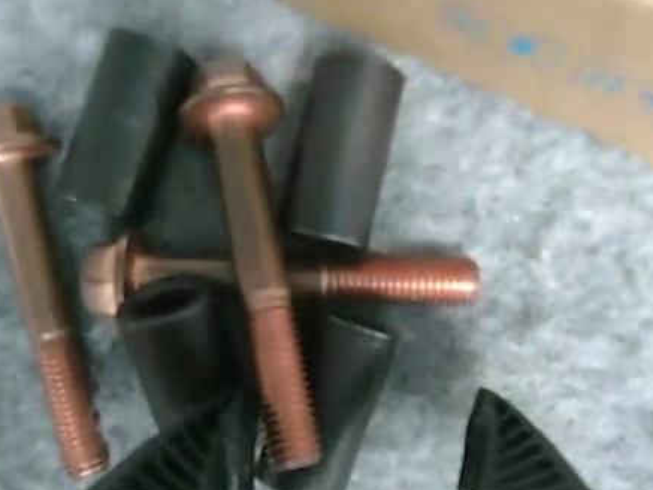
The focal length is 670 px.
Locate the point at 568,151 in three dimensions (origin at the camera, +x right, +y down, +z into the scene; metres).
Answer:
(0.047, -0.018, 0.134)

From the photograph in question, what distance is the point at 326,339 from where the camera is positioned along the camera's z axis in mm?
121

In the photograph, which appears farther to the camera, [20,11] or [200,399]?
[20,11]

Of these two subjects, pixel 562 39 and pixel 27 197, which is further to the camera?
pixel 27 197

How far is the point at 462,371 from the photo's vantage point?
0.433 feet

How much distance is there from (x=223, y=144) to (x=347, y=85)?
2.5 centimetres

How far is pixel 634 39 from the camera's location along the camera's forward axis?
0.302ft

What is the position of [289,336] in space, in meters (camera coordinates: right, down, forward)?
(-0.006, 0.016, 0.116)

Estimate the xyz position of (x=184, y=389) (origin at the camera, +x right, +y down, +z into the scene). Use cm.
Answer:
(-2.5, 2.6, 11.8)

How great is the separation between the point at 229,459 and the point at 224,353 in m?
0.02

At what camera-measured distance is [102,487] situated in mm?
89

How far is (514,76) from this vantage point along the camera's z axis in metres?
0.12

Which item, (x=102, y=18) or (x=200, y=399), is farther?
(x=102, y=18)

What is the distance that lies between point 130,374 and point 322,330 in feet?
0.14

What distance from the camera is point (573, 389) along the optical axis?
13.0 centimetres

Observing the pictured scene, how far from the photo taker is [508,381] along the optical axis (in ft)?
0.43

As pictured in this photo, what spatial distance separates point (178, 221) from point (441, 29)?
0.06m

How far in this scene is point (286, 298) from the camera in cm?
11.8

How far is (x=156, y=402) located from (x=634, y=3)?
9.7 cm

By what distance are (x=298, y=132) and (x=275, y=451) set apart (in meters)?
0.06

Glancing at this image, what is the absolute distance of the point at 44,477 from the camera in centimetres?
13.7
